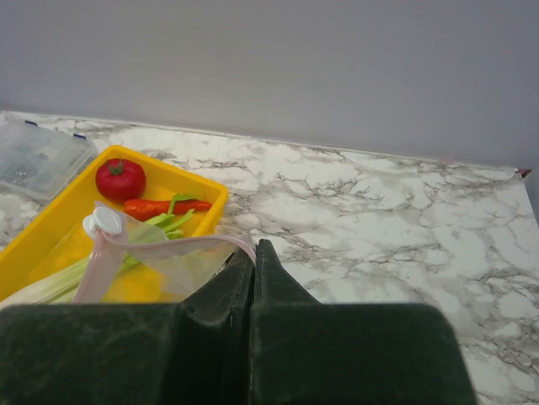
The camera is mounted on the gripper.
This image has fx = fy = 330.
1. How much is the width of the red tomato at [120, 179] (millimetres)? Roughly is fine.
79 millimetres
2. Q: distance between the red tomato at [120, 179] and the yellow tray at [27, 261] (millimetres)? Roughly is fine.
183 millimetres
